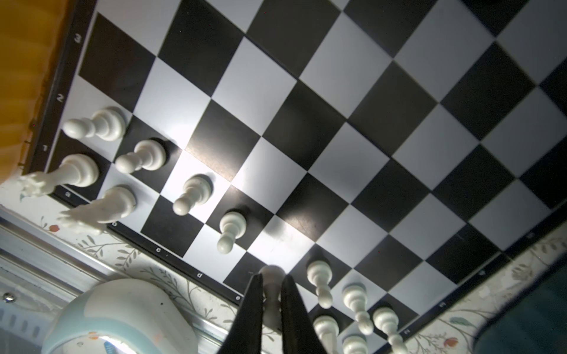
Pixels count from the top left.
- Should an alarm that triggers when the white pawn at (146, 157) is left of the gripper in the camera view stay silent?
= no
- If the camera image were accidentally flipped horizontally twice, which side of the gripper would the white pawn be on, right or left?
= left
